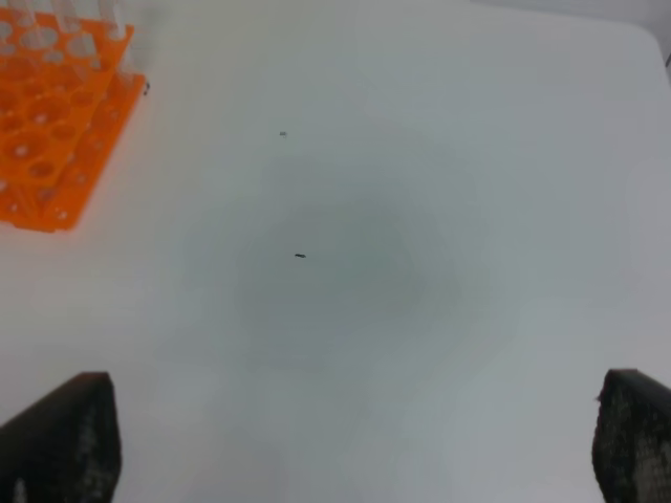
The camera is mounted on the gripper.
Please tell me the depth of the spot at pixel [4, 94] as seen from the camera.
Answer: 421 mm or so.
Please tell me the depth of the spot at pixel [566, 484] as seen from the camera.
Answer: 373 mm or so.
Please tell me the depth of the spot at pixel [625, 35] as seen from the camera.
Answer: 622 mm or so.
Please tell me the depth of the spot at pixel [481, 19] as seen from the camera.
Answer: 621 mm or so.
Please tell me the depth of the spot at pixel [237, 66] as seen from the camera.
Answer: 558 mm or so.
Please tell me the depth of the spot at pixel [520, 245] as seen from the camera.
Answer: 470 mm or so.
